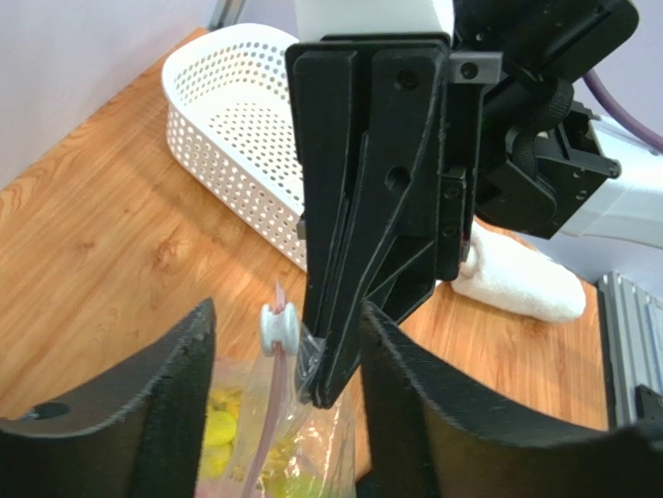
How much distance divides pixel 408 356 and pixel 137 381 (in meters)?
0.053

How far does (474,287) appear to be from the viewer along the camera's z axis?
25.10 inches

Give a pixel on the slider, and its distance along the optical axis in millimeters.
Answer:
[277, 325], 175 millimeters

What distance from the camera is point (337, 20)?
7.39 inches

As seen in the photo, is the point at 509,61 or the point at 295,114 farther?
the point at 509,61

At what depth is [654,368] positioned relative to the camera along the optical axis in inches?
30.47

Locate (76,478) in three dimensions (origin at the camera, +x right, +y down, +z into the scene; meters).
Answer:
(-0.026, 0.024, 0.052)

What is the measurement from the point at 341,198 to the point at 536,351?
0.571m

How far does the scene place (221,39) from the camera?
579 millimetres

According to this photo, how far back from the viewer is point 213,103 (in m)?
0.622

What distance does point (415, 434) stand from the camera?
8.6 centimetres

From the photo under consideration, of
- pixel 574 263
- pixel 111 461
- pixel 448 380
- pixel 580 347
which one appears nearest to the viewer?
pixel 111 461

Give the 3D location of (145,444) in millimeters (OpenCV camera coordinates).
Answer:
(-28, 29, 76)

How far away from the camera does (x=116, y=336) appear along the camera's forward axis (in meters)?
0.420

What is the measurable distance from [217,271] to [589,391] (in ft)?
1.630

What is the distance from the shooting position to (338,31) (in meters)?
0.191

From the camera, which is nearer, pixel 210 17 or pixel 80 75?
pixel 80 75

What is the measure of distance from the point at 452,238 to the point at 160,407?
0.159 m
